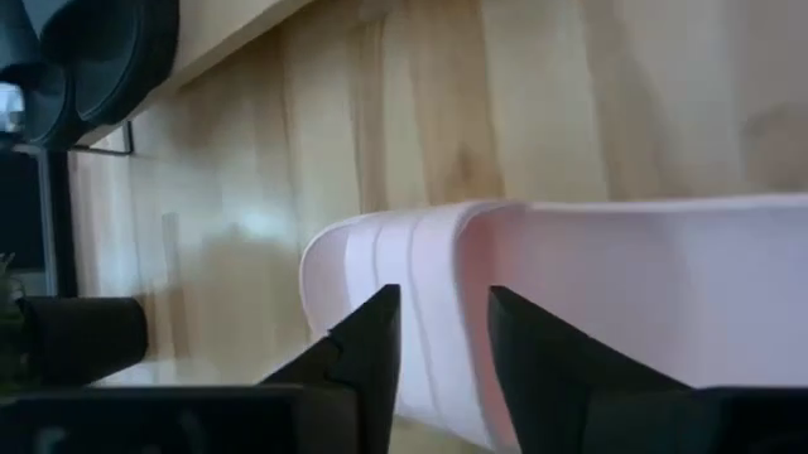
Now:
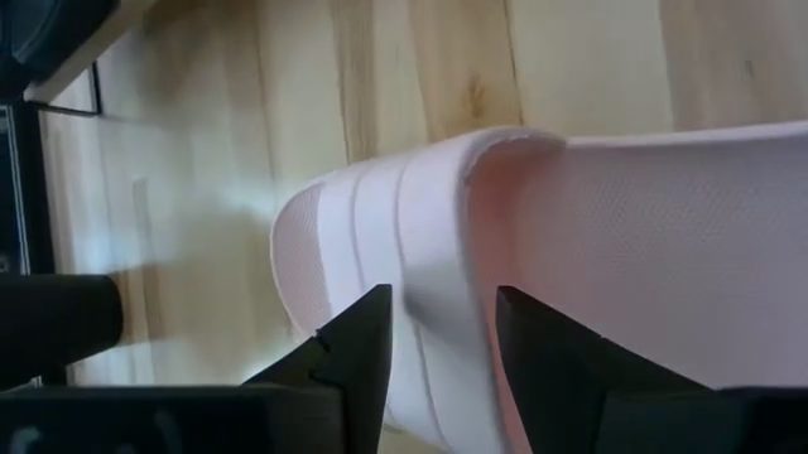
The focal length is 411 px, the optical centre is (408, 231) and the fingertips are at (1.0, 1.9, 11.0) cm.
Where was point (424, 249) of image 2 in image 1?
[429, 287]
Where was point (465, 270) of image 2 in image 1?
[459, 306]
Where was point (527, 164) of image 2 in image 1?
[504, 222]
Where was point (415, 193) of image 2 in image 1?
[425, 243]
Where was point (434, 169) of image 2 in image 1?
[437, 226]
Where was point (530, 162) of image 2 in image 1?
[506, 220]
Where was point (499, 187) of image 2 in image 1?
[484, 239]
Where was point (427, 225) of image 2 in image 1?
[432, 267]
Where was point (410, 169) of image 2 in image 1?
[421, 224]
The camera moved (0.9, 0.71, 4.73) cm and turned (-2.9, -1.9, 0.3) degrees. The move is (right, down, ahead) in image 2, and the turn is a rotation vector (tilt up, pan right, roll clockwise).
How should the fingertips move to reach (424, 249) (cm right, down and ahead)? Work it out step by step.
Match in image 1: (429, 287)
Lens distortion: small
With the camera's turn undone = (429, 287) rotated by (2.9, 1.9, -0.3) degrees = (443, 266)
Disparity in x = 443 − 424 = 19 px
Pixels from centre = 443 − 408 = 35 px
Depth = (focal length × move right − pixels from centre × move ahead) / disparity = (411 × 0.9 − 35 × 4.73) / 19 = (369.9 − 165.55) / 19 = 204.35 / 19 = 10.8 cm
Right of the camera = (x − centre x) × depth / focal length = (424 − 408) × 10.8 / 411 = 0.4 cm
Down from the camera = (y − centre y) × depth / focal length = (249 − 231) × 10.8 / 411 = 0.5 cm
From the fingertips = (right, down, depth) − fingertips = (0.4, 0.5, 10.8) − (1.0, 1.9, 11.0) = (-0.6, -1.4, -0.2) cm
Would the fingertips close on that exact spot? maybe
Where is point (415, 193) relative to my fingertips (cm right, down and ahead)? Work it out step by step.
Match in image 1: (425, 243)
Lens distortion: small
With the camera's turn undone = (425, 243) rotated by (2.9, 1.9, -0.3) degrees = (439, 222)
Disparity in y = 222 − 193 = 29 px
Pixels from centre = 222 − 231 = -9 px
Depth = (focal length × move down − pixels from centre × move ahead) / disparity = (411 × 0.71 − (-9) × 4.73) / 29 = (291.81 − (-42.57)) / 29 = 334.38 / 29 = 11.5 cm
Right of the camera = (x − centre x) × depth / focal length = (415 − 408) × 11.5 / 411 = 0.2 cm
Down from the camera = (y − centre y) × depth / focal length = (193 − 231) × 11.5 / 411 = -1.1 cm
From the fingertips = (right, down, depth) − fingertips = (0.2, -1.1, 11.5) − (1.0, 1.9, 11.0) = (-0.8, -3.0, 0.5) cm
Would the fingertips close on that exact spot? no
